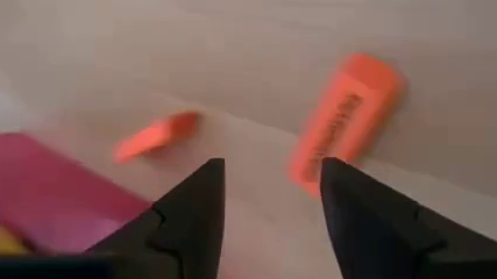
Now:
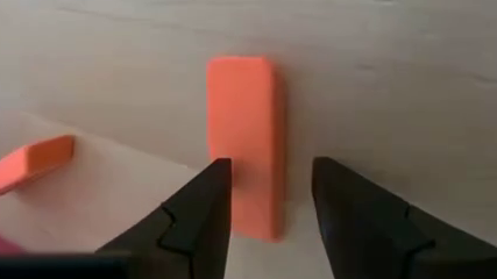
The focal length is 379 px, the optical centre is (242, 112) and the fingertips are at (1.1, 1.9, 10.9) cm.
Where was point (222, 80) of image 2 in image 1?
[347, 81]
